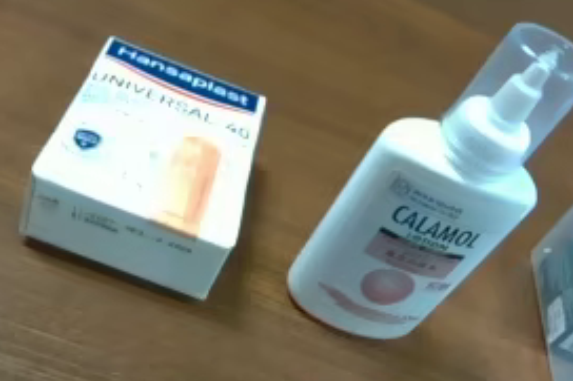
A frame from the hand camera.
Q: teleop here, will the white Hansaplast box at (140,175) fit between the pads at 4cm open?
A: Nope.
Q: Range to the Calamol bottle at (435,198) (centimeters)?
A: 23.9cm.
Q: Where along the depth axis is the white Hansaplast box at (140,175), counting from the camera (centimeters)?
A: 26.3cm.
